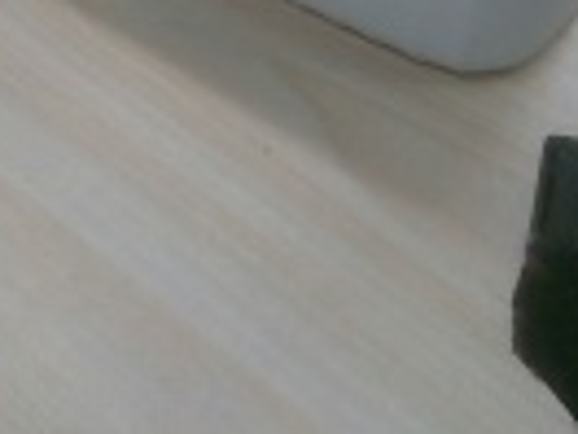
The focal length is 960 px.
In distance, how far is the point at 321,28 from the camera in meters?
0.248

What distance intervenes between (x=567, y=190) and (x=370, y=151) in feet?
0.423

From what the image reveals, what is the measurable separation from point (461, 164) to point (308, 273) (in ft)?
0.153

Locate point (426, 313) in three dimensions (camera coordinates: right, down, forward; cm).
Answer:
(2.6, 1.9, 20.4)

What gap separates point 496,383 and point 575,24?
10.5 centimetres

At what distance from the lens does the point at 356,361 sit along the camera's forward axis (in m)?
0.196

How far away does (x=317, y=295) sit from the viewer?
8.02 inches

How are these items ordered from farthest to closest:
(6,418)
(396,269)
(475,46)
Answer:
(475,46)
(396,269)
(6,418)

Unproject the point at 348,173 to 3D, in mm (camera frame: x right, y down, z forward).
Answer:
(12, -10, 223)

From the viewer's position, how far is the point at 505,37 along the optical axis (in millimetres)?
229

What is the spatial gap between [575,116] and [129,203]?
0.349 ft

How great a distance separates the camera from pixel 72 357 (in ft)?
0.624

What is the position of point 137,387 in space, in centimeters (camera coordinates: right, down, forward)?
(-3.0, 3.3, 18.8)

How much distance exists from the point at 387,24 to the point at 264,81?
32 millimetres

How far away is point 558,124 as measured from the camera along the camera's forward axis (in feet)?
0.775

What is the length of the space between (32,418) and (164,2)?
0.120 metres

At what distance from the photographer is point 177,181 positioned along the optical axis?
0.218m

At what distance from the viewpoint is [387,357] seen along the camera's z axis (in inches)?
7.78

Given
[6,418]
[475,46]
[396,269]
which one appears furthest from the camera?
[475,46]

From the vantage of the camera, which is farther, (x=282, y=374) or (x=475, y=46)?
(x=475, y=46)

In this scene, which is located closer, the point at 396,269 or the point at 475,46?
the point at 396,269

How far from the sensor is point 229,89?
0.235 m
